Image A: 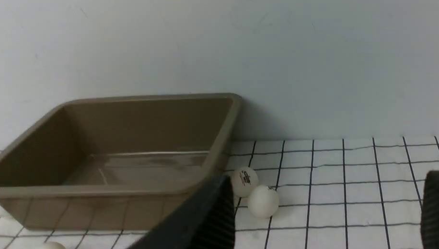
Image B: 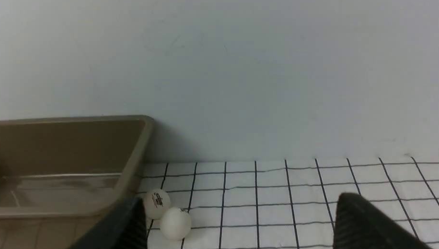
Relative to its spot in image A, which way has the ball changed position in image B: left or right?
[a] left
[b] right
[a]

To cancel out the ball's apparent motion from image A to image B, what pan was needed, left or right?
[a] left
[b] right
[a]

